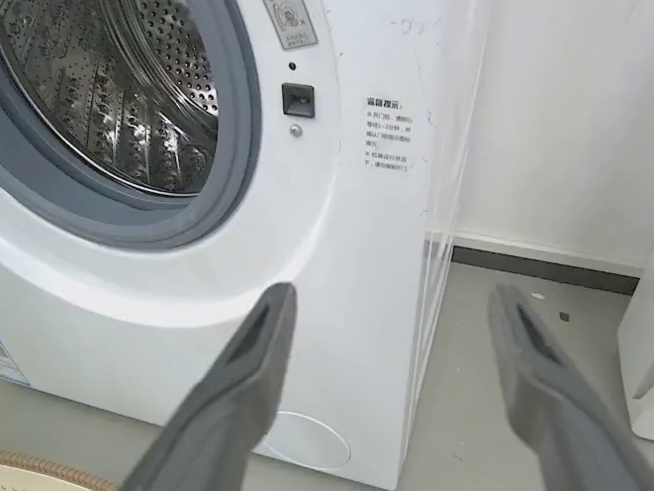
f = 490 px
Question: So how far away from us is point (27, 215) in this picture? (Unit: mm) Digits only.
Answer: 527

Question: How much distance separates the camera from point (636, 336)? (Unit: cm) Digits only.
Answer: 66.2

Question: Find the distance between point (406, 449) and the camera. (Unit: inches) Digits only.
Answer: 23.1

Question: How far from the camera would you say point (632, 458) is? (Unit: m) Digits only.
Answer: 0.064

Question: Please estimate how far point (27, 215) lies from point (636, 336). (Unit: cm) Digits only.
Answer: 78.5

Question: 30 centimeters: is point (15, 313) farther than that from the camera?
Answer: yep

